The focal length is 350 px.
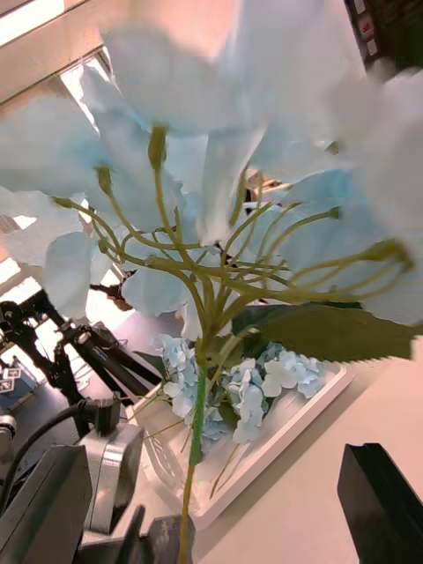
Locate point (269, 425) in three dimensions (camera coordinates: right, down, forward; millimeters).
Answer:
(109, 250, 607)

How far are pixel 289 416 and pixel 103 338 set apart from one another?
0.69 m

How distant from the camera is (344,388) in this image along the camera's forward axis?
56.8cm

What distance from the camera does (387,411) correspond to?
1.679 ft

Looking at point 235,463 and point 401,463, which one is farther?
point 235,463

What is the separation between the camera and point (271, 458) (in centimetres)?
53.2

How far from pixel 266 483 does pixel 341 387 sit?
0.19 m

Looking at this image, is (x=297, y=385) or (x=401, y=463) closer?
(x=401, y=463)

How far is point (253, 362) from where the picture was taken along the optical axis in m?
0.63

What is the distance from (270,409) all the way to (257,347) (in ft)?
0.38

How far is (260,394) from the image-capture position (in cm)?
58.4

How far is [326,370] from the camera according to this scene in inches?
23.48

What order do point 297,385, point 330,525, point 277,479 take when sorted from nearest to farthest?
point 330,525
point 277,479
point 297,385

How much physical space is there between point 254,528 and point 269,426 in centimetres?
15.9

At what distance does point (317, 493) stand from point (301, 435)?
0.334ft

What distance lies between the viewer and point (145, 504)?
2.074ft

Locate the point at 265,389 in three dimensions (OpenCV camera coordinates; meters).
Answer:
(0.099, 0.180, 0.585)

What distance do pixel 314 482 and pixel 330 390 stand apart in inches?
5.45

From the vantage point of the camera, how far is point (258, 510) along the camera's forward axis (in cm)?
49.9

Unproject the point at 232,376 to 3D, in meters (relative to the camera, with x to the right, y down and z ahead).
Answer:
(0.045, 0.169, 0.626)

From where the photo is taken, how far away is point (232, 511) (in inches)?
20.62

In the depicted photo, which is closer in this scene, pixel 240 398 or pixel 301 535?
pixel 301 535

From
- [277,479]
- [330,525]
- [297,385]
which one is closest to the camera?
[330,525]
